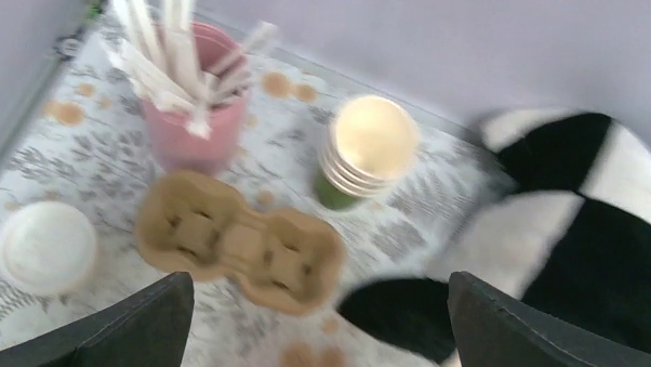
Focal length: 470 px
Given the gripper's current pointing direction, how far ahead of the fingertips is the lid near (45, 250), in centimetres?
18.8
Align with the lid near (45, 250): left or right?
left
